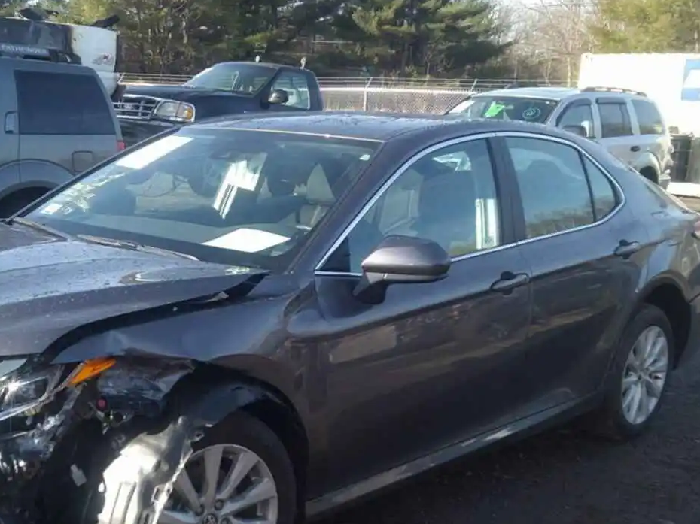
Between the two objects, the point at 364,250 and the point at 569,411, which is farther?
the point at 569,411

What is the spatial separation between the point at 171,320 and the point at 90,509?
0.66m

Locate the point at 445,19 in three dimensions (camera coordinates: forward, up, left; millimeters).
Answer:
(43313, 8672, -3378)

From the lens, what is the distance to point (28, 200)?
844cm

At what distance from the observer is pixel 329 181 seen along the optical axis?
457 cm

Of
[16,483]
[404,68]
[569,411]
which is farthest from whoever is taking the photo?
[404,68]

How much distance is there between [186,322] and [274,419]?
489mm

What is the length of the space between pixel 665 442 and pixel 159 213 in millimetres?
3076

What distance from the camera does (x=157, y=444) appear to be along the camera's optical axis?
3467 mm

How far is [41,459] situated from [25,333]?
38cm

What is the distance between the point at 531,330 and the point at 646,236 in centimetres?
126

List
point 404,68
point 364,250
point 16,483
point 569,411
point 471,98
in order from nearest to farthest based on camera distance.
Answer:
point 16,483 < point 364,250 < point 569,411 < point 471,98 < point 404,68

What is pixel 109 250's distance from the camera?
4.32 meters

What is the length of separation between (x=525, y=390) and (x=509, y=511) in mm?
526

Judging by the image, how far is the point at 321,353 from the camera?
4.04m

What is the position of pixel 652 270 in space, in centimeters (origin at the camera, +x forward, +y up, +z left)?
(601, -5, -149)

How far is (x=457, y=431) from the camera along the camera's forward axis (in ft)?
15.6

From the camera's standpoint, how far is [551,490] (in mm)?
5377

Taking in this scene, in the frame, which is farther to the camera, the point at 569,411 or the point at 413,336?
the point at 569,411

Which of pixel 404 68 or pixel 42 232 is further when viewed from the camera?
pixel 404 68

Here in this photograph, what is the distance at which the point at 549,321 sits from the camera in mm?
5205

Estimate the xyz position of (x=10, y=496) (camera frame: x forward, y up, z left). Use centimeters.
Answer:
(321, -66, 96)

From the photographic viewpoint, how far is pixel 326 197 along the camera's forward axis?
4491mm
